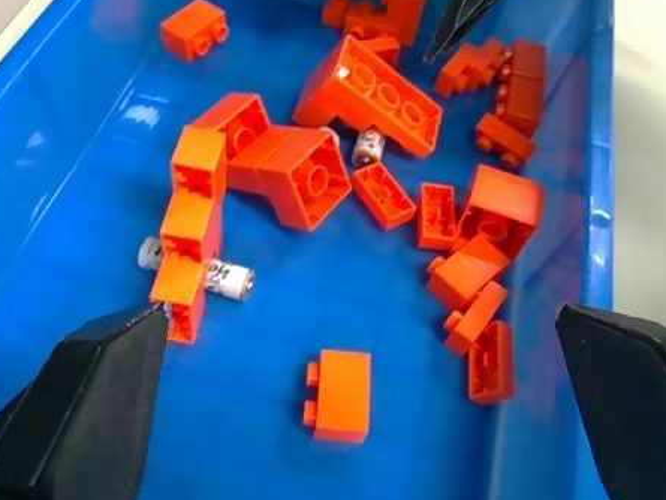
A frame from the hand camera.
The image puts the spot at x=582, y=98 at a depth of 0.260 m.
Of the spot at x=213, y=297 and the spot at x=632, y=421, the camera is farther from the spot at x=213, y=297.
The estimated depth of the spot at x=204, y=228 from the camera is 0.205 m.
